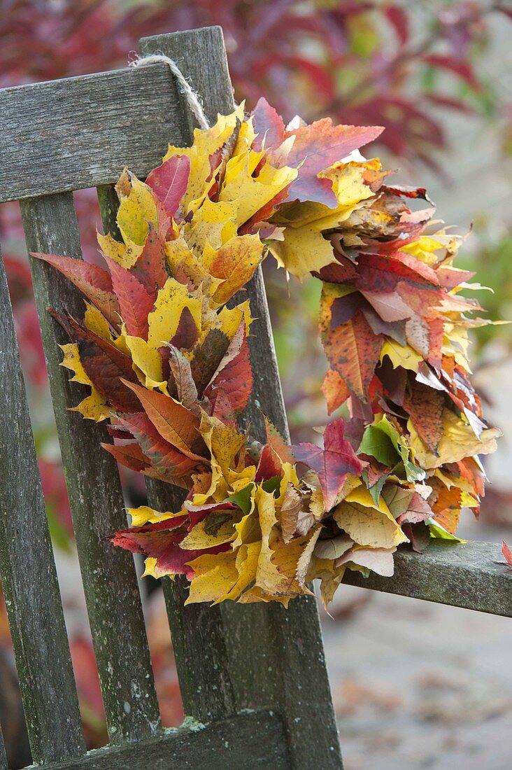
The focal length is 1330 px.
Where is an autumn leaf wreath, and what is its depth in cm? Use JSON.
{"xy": [205, 361], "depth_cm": 95.6}
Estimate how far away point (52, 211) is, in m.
1.010
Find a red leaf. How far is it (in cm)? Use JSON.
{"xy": [162, 545], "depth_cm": 95.6}
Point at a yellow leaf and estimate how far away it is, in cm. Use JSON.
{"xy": [205, 152], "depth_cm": 98.4}
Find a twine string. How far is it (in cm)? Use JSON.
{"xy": [181, 83], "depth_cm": 103.6}
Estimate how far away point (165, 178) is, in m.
0.978
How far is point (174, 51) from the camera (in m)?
1.053
